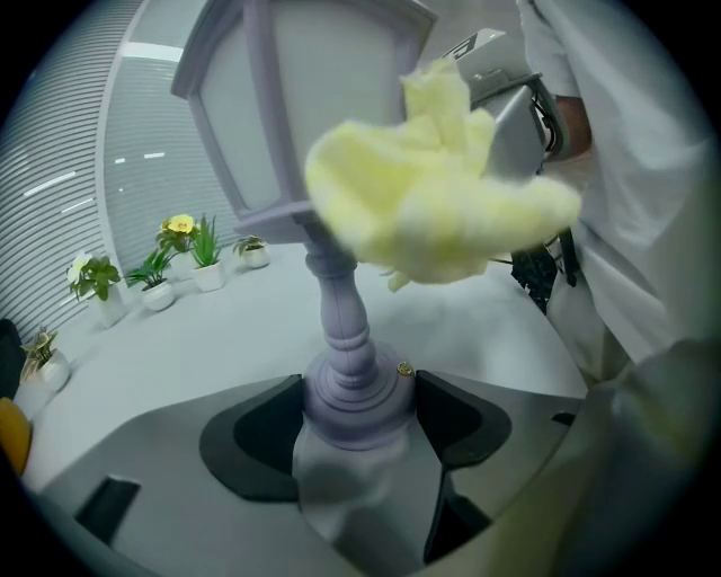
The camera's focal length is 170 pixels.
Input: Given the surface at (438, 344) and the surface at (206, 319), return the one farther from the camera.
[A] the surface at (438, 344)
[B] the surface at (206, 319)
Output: [B] the surface at (206, 319)
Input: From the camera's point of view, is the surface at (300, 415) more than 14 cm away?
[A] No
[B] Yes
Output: [A] No
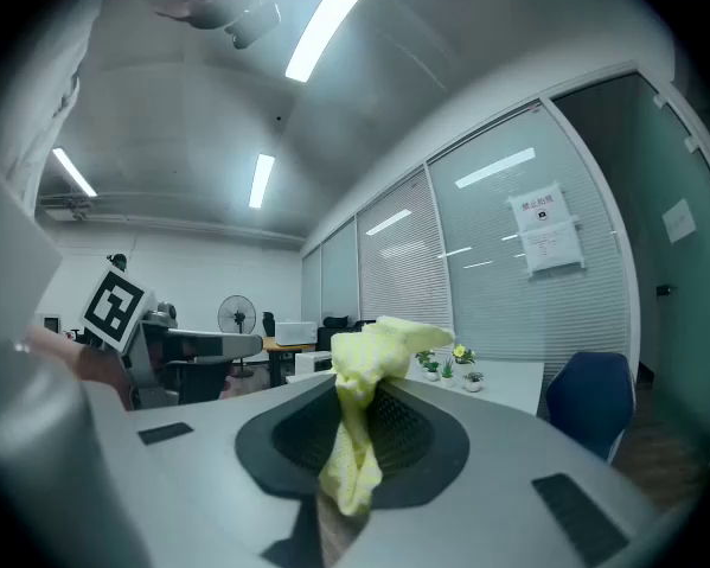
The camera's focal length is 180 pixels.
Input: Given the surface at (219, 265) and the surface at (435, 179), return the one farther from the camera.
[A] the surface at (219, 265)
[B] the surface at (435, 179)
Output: [A] the surface at (219, 265)
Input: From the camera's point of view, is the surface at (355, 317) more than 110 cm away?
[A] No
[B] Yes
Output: [B] Yes
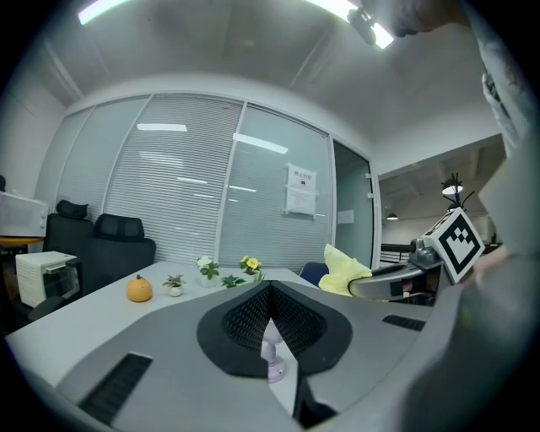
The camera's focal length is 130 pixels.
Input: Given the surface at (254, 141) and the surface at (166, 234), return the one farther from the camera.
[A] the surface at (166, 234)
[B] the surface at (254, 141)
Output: [B] the surface at (254, 141)
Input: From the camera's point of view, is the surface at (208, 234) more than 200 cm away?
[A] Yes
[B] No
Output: [B] No
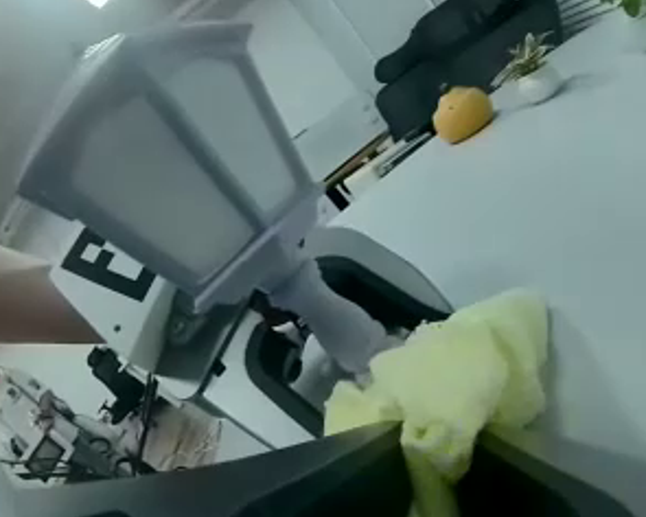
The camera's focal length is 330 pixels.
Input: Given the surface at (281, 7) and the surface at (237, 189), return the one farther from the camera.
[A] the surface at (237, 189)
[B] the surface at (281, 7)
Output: [B] the surface at (281, 7)
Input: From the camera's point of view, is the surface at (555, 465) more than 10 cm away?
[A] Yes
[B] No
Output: [B] No
